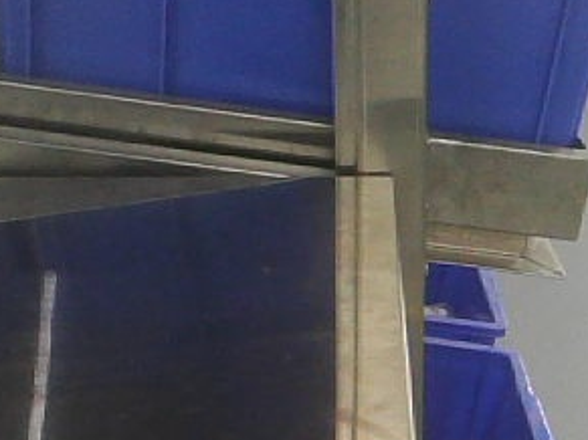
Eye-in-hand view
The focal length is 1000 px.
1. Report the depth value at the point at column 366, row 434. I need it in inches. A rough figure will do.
15 in
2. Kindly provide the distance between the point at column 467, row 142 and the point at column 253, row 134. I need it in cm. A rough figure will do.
16 cm
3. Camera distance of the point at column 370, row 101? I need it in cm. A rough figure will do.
68 cm
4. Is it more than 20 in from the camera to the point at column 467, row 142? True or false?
true
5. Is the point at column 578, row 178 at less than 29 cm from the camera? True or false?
false
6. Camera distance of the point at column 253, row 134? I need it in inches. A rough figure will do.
29 in
